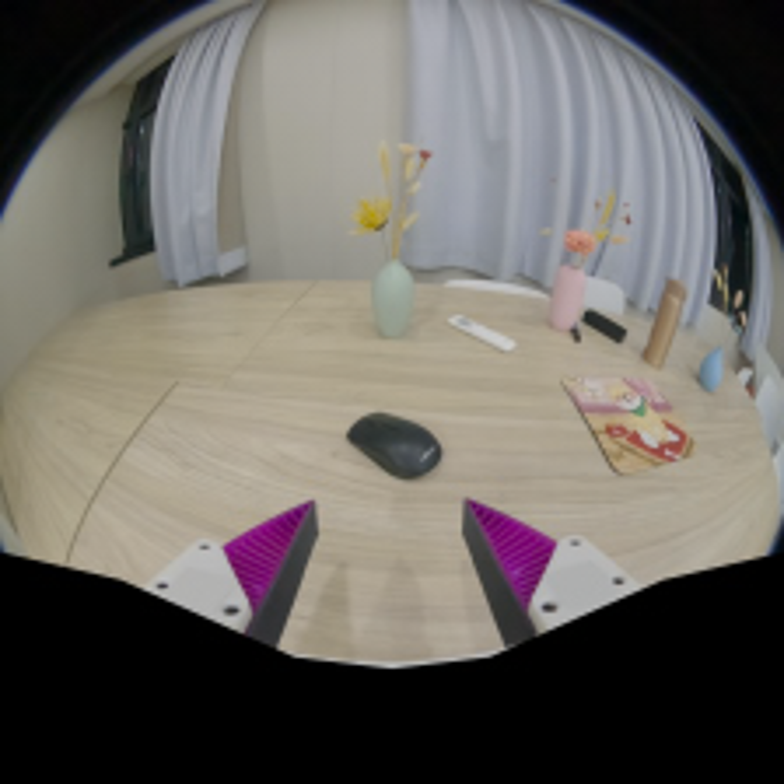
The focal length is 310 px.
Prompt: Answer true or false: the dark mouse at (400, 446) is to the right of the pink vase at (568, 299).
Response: false

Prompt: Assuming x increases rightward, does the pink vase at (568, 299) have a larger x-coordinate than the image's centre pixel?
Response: yes

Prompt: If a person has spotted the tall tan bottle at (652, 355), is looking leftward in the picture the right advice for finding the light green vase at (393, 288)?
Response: yes

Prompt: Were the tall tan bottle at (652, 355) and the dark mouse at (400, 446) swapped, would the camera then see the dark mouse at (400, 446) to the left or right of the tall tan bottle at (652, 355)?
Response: right

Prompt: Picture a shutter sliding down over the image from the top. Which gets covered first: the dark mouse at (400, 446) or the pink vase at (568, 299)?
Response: the pink vase

